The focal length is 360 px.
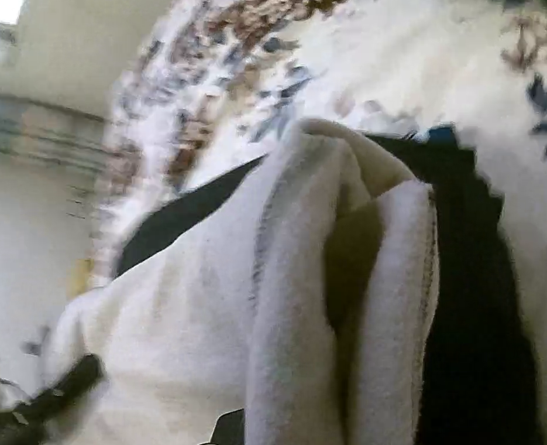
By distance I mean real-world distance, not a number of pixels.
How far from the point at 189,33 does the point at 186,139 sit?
0.287 meters

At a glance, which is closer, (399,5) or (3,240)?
(399,5)

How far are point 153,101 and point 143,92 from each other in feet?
0.375

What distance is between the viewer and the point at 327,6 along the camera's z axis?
36.4 cm

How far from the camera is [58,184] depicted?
1.705 meters

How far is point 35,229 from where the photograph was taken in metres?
1.554

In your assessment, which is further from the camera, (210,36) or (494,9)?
(210,36)

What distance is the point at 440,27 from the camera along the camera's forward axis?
0.850 ft

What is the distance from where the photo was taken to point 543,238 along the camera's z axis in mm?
171

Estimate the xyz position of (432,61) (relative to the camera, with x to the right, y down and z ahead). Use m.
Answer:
(0.128, -0.141, 0.260)

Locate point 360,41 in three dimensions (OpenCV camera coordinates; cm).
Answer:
(8.2, -18.4, 32.1)

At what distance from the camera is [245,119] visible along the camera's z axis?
0.432 m

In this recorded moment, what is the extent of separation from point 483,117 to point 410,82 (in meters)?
0.077

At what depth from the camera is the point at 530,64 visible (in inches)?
7.72

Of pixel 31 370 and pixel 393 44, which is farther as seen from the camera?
pixel 31 370

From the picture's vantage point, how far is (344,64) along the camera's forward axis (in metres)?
0.331

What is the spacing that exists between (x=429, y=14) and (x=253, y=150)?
23.9 cm

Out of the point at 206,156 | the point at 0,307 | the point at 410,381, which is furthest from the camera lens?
the point at 0,307

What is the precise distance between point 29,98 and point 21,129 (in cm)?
15.6

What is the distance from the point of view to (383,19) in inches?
11.99

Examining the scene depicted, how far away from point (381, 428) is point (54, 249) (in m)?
1.913

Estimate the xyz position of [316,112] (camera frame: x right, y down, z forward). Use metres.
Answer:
(0.041, -0.110, 0.343)

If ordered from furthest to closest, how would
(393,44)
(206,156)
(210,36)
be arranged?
(210,36), (206,156), (393,44)
